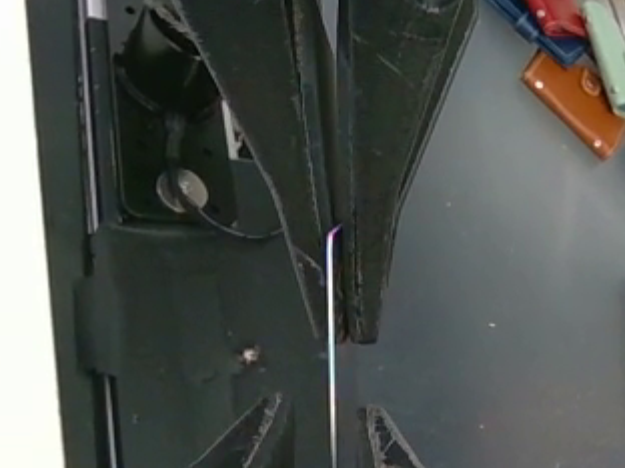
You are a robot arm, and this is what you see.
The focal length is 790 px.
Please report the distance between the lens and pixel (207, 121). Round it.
Looks like 20 in.
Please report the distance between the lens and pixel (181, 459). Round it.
Looks like 16 in.
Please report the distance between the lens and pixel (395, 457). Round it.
Looks like 4 in.
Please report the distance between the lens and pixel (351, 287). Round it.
Looks like 6 in.
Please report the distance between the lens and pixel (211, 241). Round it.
Looks like 19 in.
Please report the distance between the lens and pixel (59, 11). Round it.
Looks like 20 in.
